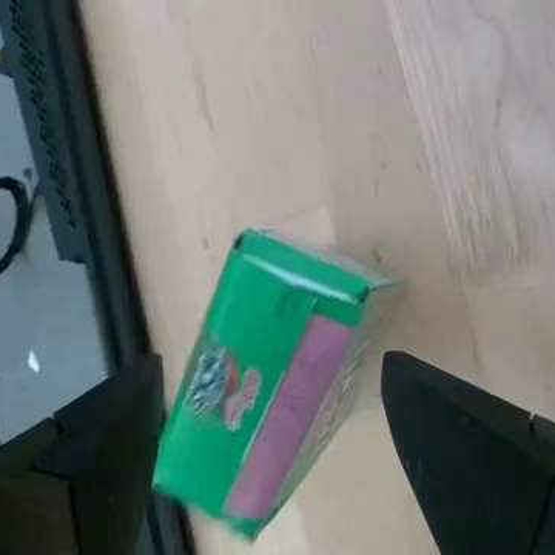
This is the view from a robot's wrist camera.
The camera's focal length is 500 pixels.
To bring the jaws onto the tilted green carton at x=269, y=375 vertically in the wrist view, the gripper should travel 0.2 cm down.
